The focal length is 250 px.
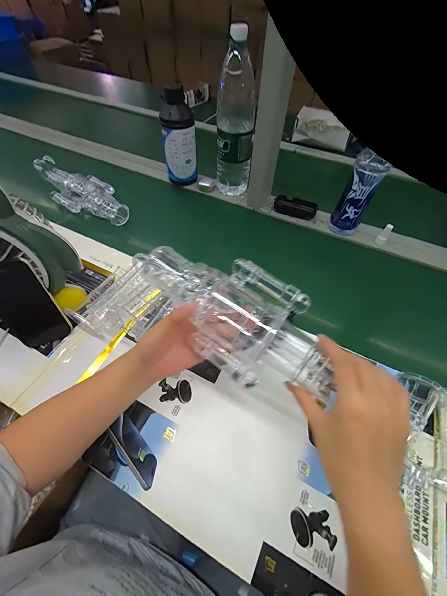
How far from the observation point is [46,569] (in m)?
0.256

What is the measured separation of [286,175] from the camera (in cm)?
92.2

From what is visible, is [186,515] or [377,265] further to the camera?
[377,265]

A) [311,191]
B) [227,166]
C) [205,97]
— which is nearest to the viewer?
[227,166]

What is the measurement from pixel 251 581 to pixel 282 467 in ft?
0.386

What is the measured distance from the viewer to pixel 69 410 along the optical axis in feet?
0.992

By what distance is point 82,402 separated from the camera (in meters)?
0.304

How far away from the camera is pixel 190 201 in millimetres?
765

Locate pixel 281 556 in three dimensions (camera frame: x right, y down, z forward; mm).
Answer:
(67, 303, 289)

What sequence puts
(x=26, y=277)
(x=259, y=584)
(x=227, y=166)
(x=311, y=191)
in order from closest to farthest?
1. (x=259, y=584)
2. (x=26, y=277)
3. (x=227, y=166)
4. (x=311, y=191)

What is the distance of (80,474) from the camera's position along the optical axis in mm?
449

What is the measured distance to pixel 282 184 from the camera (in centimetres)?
94.0

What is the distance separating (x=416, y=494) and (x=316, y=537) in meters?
0.148

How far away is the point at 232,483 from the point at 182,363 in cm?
17.2

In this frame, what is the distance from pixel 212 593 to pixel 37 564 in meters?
0.255

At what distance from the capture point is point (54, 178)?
68.1 cm

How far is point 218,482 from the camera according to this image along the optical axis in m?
0.326

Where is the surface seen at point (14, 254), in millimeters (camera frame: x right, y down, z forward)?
(-306, -63, 361)

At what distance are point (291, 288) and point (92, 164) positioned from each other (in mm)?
761

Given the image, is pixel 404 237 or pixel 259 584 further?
pixel 404 237

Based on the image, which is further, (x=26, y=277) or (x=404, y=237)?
(x=404, y=237)

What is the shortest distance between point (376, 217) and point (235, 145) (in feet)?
1.274

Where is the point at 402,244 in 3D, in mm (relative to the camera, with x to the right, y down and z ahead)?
(436, -130, 612)
